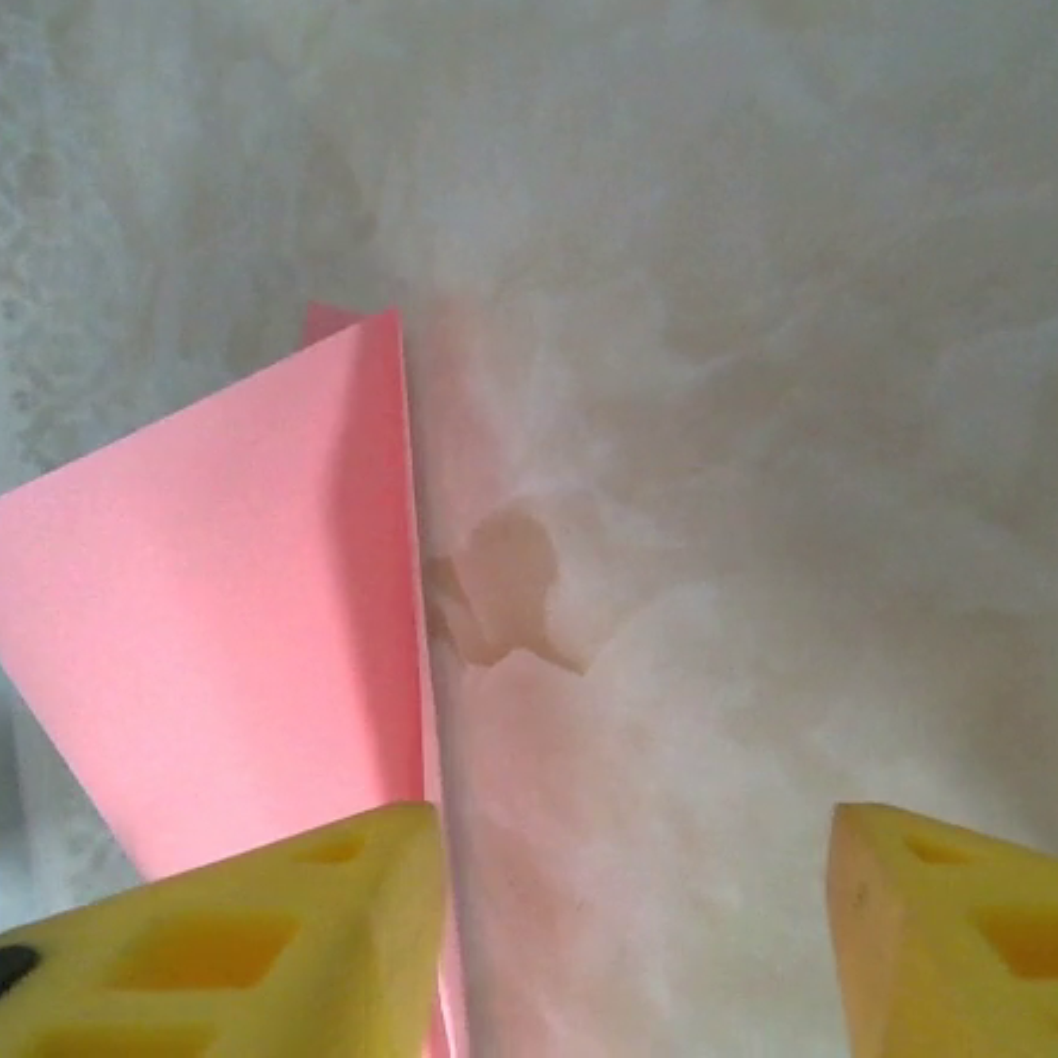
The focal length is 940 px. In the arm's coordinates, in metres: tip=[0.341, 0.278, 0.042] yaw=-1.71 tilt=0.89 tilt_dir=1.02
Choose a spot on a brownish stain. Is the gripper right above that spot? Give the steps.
Brownish stain: at (484, 592)
Going straight down, the gripper lands at: (832, 762)
Offset right in the image ≈ -0.073 m
Offset up in the image ≈ 0.008 m
Image right, in the arm's axes = (cos(yaw), sin(yaw)) = (cos(-1.71), sin(-1.71)) = (-0.139, -0.990)
Image up, in the arm's axes = (-sin(yaw), cos(yaw)) = (0.990, -0.139)
Move = offset right * image right + offset up * image up = -0.073 * (-0.139, -0.990) + 0.008 * (0.990, -0.139) = (0.018, 0.071) m
Goal = tip + move = (0.341, 0.278) + (0.018, 0.071) = (0.359, 0.349) m
Length of the move = sqrt(0.018^2 + 0.071^2) = 0.073 m
Lined up (within 0.02 m)? 0.073 >= 0.02, so no
